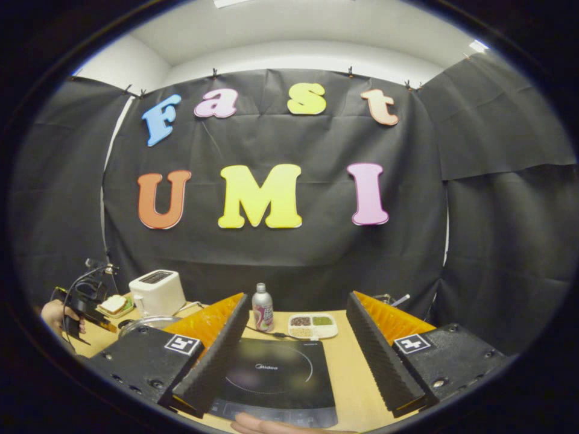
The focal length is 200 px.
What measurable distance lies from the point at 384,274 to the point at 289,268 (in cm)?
42.6

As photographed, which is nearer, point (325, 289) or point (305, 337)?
point (305, 337)

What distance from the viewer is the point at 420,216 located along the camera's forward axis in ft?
2.412

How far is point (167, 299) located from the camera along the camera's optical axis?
1.784 feet

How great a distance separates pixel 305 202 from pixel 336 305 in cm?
54.1

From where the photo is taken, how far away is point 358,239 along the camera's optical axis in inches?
30.44

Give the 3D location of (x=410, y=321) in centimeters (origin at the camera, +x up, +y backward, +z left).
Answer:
(-6.9, -8.1, -7.0)

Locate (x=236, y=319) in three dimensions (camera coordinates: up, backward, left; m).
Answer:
(-0.076, -0.108, 0.036)

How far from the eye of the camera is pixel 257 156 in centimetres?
82.2

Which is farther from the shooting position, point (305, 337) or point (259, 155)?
point (259, 155)

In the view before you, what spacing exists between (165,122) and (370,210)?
118.7cm

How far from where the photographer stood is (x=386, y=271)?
0.755 m

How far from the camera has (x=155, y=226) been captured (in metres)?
0.783

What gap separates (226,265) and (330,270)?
45.2cm

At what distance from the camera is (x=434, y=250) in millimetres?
712

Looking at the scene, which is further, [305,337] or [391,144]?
[391,144]

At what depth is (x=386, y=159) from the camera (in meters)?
0.762

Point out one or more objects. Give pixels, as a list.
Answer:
- cooktop [275, 373]
